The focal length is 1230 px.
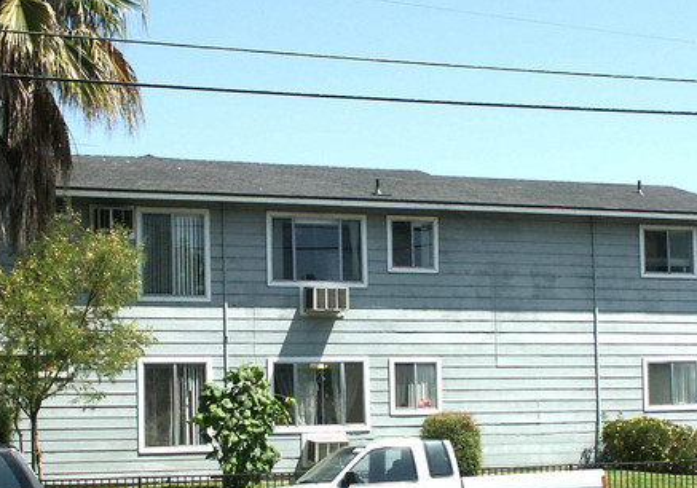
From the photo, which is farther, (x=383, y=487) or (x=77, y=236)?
(x=77, y=236)

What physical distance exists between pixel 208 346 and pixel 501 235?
6973 mm

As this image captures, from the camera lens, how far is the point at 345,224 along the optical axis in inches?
1017

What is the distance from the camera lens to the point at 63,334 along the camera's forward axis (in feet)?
65.8

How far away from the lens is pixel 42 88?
20668 mm

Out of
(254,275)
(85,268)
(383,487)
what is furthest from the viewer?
(254,275)

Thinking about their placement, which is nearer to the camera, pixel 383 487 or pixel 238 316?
pixel 383 487

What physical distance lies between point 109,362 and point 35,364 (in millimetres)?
1203

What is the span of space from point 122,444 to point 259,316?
3.72 m

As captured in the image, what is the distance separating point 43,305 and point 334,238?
7.37 m

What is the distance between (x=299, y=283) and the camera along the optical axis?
2524 cm

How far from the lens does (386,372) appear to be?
25.8m

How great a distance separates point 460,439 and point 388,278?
373 cm

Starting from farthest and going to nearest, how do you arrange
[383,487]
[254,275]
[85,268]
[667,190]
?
[667,190] → [254,275] → [85,268] → [383,487]

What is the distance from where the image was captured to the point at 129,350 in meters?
21.2

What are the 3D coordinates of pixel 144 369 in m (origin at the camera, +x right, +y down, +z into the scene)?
(-4.02, 2.46, 24.14)

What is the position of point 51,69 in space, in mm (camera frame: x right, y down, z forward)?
(-4776, -2809, 19908)

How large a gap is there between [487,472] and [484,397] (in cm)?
461

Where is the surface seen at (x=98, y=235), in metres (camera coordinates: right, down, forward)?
(-4.37, -0.15, 21.51)

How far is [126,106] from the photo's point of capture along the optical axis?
2113 cm

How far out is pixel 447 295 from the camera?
26.4 m

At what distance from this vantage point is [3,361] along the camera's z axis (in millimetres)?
20193
